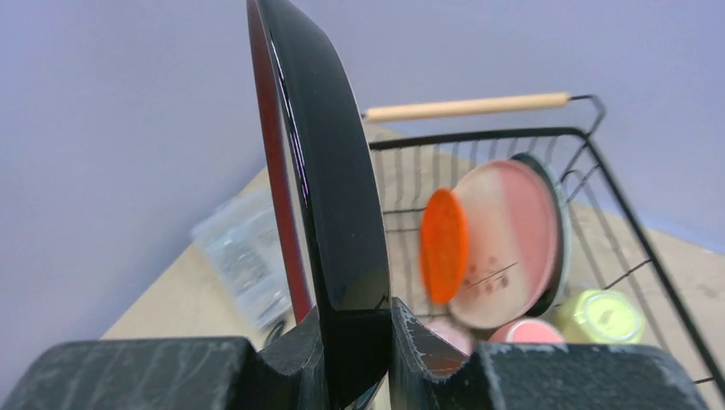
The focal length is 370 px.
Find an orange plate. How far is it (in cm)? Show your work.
Pixel: (444, 231)
Opposite edges: (443, 189), (443, 303)
Apparent size = 303 - 189 = 114 px
Actual size ≈ 14.7 cm
Distance = focal length × actual size / apparent size = 370 × 14.7 / 114 = 47.7 cm
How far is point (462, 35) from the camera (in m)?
0.524
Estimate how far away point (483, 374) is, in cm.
3.3
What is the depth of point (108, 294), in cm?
53.3
